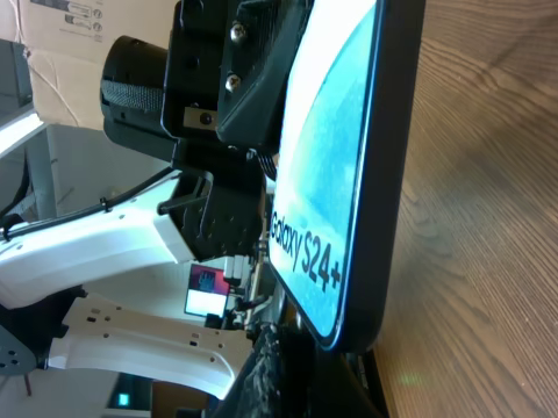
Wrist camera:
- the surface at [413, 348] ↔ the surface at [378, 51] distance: 39.8 centimeters
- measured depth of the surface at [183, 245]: 29.9 centimeters
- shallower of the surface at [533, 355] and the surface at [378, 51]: The surface at [378, 51]
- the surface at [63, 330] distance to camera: 37.5 centimeters
